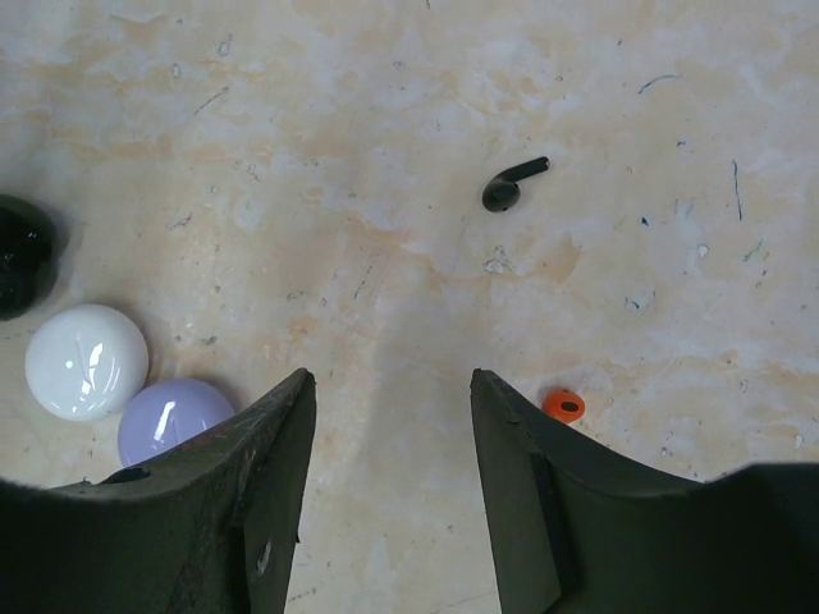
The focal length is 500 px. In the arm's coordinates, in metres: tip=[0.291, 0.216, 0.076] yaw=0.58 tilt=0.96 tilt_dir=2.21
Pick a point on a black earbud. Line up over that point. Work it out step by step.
Black earbud: pixel (502, 192)
Where the gripper would land: (411, 371)
Gap right in the picture: about 0.037 m
Gap up in the picture: about 0.071 m
Picture right, in the arm's axes = (cos(yaw), sin(yaw)) = (cos(0.58), sin(0.58)) = (0.836, 0.548)
Picture up, in the arm's axes = (-sin(yaw), cos(yaw)) = (-0.548, 0.836)
Move = gap right * picture right + gap up * picture up = 0.037 * (0.836, 0.548) + 0.071 * (-0.548, 0.836) = (-0.008, 0.080) m
New position = tip + move = (0.291, 0.216) + (-0.008, 0.080) = (0.283, 0.296) m
Distance to move = sqrt((-0.008)^2 + 0.080^2) = 0.080 m
Already lined up (within 0.02 m)? 0.080 >= 0.02, so no
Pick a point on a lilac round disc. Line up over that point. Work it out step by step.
Lilac round disc: pixel (172, 409)
Where the gripper would land: (411, 371)
Gap right in the picture: about -0.094 m
Gap up in the picture: about -0.016 m
Picture right, in the arm's axes = (cos(yaw), sin(yaw)) = (cos(0.58), sin(0.58)) = (0.836, 0.548)
Picture up, in the arm's axes = (-sin(yaw), cos(yaw)) = (-0.548, 0.836)
Move = gap right * picture right + gap up * picture up = -0.094 * (0.836, 0.548) + (-0.016) * (-0.548, 0.836) = (-0.070, -0.065) m
New position = tip + move = (0.291, 0.216) + (-0.070, -0.065) = (0.221, 0.151) m
Distance to move = sqrt((-0.070)^2 + (-0.065)^2) = 0.096 m
Already lined up (within 0.02 m)? 0.096 >= 0.02, so no
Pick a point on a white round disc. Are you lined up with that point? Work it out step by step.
White round disc: pixel (86, 357)
Where the gripper would land: (411, 371)
Gap right in the picture: about -0.130 m
Gap up in the picture: about 0.005 m
Picture right, in the arm's axes = (cos(yaw), sin(yaw)) = (cos(0.58), sin(0.58)) = (0.836, 0.548)
Picture up, in the arm's axes = (-sin(yaw), cos(yaw)) = (-0.548, 0.836)
Move = gap right * picture right + gap up * picture up = -0.130 * (0.836, 0.548) + 0.005 * (-0.548, 0.836) = (-0.111, -0.067) m
New position = tip + move = (0.291, 0.216) + (-0.111, -0.067) = (0.180, 0.149) m
Distance to move = sqrt((-0.111)^2 + (-0.067)^2) = 0.130 m
Lined up (within 0.02 m)? 0.130 >= 0.02, so no
